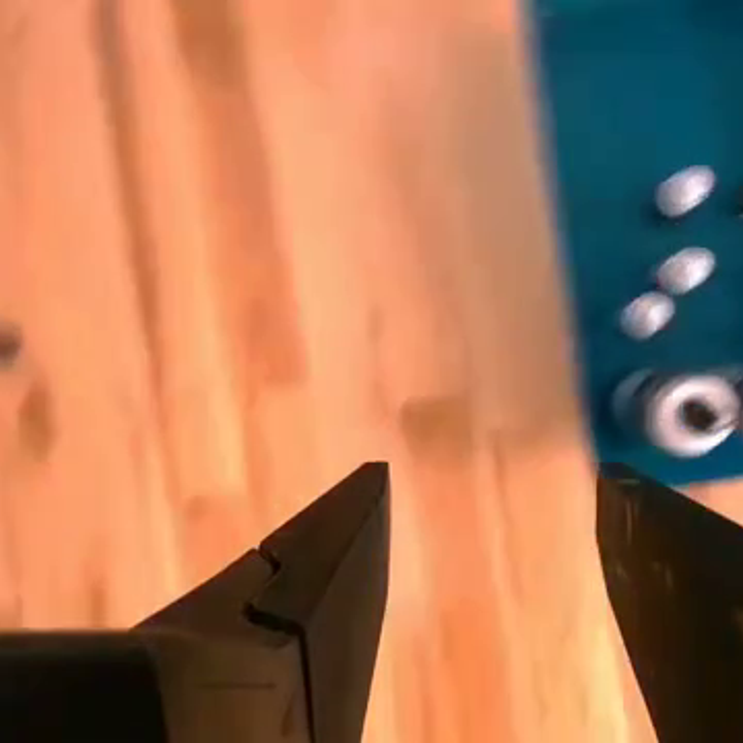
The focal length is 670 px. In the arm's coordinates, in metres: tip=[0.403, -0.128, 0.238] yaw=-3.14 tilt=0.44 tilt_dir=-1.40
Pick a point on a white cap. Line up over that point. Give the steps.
White cap: at (684, 192)
Where the gripper would land: (492, 442)
Error right in the picture ≈ 0.089 m
Error up in the picture ≈ 0.117 m
Picture right, in the arm's axes = (cos(yaw), sin(yaw)) = (cos(-3.14), sin(-3.14)) = (-1.000, -0.002)
Picture up, in the arm's axes = (-sin(yaw), cos(yaw)) = (0.002, -1.000)
Move = error right · picture right + error up · picture up = 0.089 · (-1.000, -0.002) + 0.117 · (0.002, -1.000) = (-0.089, -0.117) m
New position = tip + move = (0.403, -0.128) + (-0.089, -0.117) = (0.314, -0.245) m
Distance to move = √((-0.089)² + (-0.117)²) = 0.147 m
Lined up before moving (within 0.02 m)? 0.147 ≥ 0.02, so no
